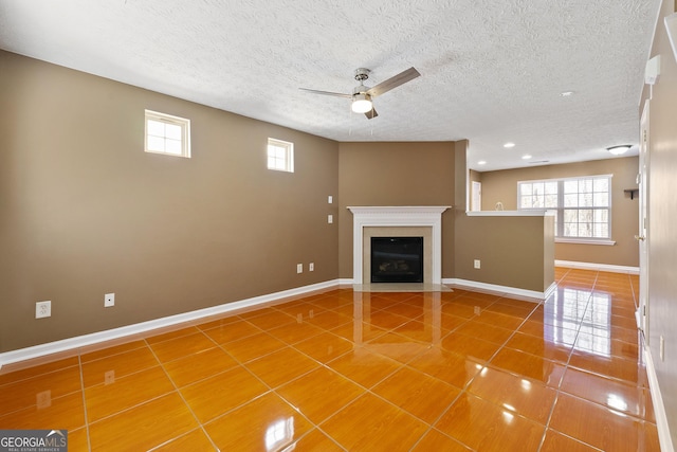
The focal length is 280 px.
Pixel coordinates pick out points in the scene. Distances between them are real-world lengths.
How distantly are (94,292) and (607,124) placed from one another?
6467mm

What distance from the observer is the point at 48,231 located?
7.84ft

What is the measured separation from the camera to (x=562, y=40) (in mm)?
2123

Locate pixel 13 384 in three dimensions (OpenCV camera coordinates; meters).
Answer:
(-2.27, 1.11, 1.98)

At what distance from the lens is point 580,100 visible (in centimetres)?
318

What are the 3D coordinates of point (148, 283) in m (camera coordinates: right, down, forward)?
(-1.95, 0.59, 2.91)

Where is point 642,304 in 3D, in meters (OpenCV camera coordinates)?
(2.98, 0.77, 2.77)

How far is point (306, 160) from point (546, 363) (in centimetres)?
367

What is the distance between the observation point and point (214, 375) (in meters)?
2.10

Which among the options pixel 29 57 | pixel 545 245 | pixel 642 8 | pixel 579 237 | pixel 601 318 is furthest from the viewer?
pixel 579 237

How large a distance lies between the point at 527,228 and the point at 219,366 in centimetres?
430

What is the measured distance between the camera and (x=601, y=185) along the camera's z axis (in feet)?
20.3

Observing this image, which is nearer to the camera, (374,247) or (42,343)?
(42,343)

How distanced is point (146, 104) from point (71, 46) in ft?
2.37

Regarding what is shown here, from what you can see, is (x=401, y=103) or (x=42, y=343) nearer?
(x=42, y=343)

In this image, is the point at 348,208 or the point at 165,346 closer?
the point at 165,346

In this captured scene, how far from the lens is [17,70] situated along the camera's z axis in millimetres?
2266

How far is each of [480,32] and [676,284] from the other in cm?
189

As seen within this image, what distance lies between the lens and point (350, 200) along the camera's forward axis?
4836mm

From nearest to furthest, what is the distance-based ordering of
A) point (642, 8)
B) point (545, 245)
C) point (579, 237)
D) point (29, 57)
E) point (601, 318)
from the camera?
point (642, 8), point (29, 57), point (601, 318), point (545, 245), point (579, 237)

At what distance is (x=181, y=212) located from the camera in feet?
10.3

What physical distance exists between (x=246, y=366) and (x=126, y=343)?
4.29 feet

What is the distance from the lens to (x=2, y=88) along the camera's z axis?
2.21 m
